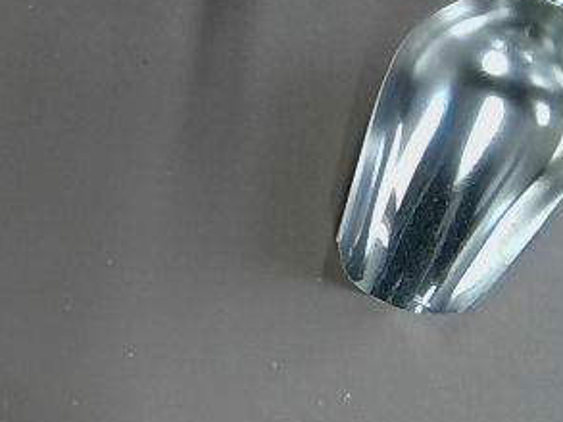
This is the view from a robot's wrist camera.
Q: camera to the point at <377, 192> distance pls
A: 0.410 meters
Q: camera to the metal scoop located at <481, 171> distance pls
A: 0.409 meters
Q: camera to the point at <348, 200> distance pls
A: 0.412 meters
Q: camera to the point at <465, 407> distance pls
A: 0.428 meters
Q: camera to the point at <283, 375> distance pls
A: 0.417 meters
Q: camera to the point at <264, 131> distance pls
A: 0.425 meters
